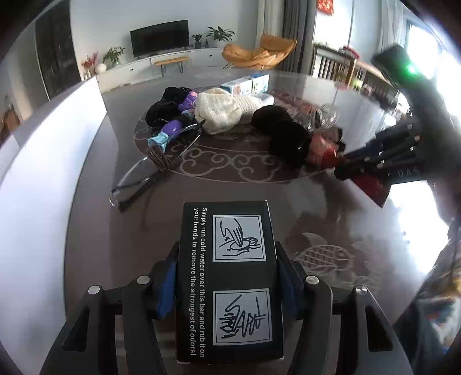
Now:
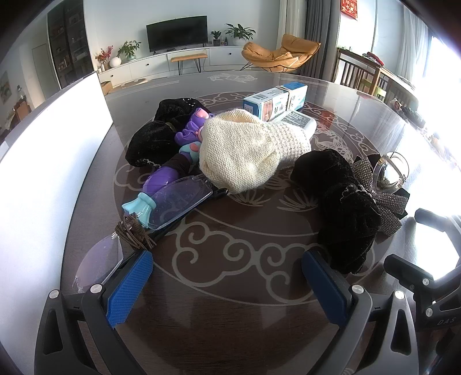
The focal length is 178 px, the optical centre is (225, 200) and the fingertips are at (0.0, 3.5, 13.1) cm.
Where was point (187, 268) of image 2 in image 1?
[189, 168]
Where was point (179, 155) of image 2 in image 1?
[181, 115]
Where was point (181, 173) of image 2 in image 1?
[184, 124]
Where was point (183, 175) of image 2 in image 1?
[184, 126]
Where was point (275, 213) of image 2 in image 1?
[242, 142]
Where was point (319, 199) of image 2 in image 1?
[271, 135]
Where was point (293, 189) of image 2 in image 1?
[254, 132]
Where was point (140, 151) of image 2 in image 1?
[156, 114]
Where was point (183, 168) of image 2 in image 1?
[185, 121]
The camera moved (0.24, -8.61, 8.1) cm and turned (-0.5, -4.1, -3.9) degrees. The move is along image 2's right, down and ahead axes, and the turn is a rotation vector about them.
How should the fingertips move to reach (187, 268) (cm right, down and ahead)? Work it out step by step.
Same point in image 1: (189, 168)
Lens distortion: small
Corrected for the turn = (189, 168) rotated by (0.5, 4.1, 3.9) degrees = (204, 165)
Shift in y = 165 - 268 = -103 px
Pixels from centre = 165 - 200 = -35 px
Depth = (focal length * move down - pixels from centre * move ahead) / shift = (178 * (-8.61) - (-35) * 8.1) / (-103) = (-1532.58 - (-283.5)) / (-103) = -1249.08 / (-103) = 12.1 cm
Right of the camera ~ -2.8 cm
Down from the camera ~ 5.0 cm
Offset = (right, down, depth) - fingertips = (-2.8, 5.0, 12.1) - (0.0, 3.5, 13.1) = (-2.8, 1.5, -1.0) cm
Is that point where the fingertips would close? maybe
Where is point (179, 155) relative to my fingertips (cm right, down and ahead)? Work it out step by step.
Same point in image 1: (181, 115)
Lens distortion: too large to triangulate
Depth ~ 14.5 cm
Right of the camera ~ -4.0 cm
Down from the camera ~ -3.8 cm
Offset = (right, down, depth) - fingertips = (-4.0, -3.8, 14.5) - (0.0, 3.5, 13.1) = (-4.0, -7.3, 1.4) cm
Is that point where the fingertips would close? no
